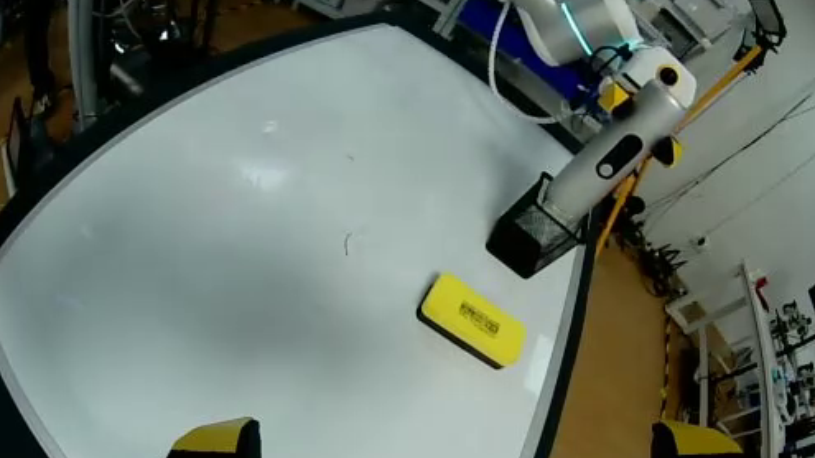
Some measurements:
length the eraser please
Answer in cm. -> ~11.6 centimeters
Estimate the camera's range to the eraser. Answer in cm. -> ~34.0 centimeters
